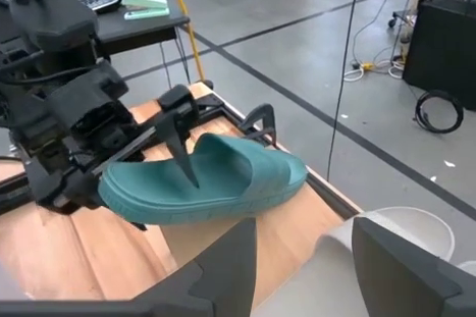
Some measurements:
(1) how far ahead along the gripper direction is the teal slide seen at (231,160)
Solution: 28.6 centimeters.
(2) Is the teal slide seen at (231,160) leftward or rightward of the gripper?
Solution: Left.
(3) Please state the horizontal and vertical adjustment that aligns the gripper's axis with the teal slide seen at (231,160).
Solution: 6.7 centimeters left; 7.2 centimeters down.
